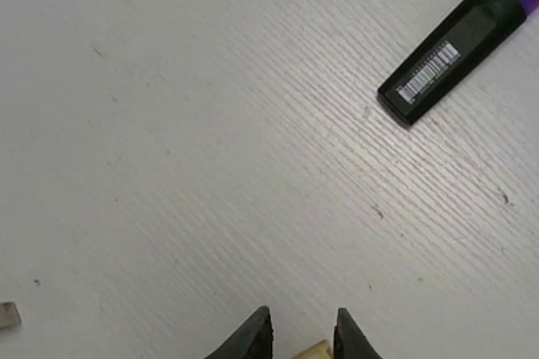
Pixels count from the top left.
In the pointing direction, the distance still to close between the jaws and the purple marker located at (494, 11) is 163mm.
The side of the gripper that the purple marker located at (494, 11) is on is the right.
